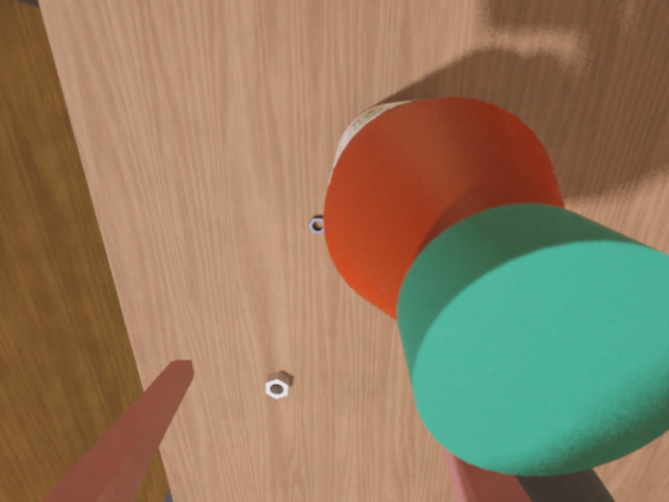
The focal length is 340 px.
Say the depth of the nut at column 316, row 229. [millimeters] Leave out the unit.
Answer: 211
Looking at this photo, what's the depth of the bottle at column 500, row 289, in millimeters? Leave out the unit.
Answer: 32
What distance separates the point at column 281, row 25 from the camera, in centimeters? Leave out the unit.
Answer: 17.3
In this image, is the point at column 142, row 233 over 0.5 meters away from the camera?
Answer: No
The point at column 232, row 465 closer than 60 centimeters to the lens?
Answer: Yes
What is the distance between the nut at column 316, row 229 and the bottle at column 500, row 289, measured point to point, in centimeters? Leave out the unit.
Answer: 18.2
